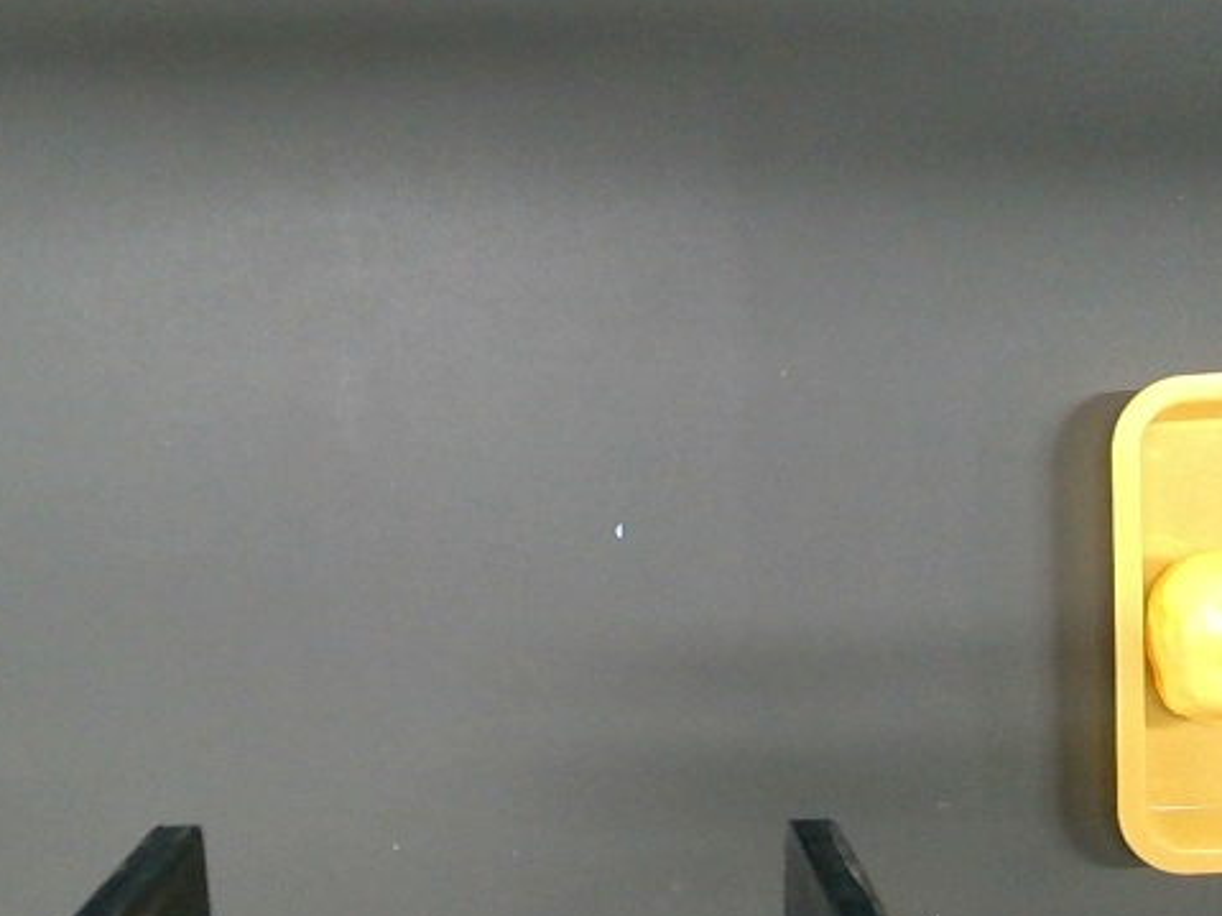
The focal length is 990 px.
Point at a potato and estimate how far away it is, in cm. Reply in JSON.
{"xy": [1218, 634], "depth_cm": 48.6}
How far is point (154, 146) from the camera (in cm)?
53.6
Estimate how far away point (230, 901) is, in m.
0.568
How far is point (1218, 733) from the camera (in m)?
0.540
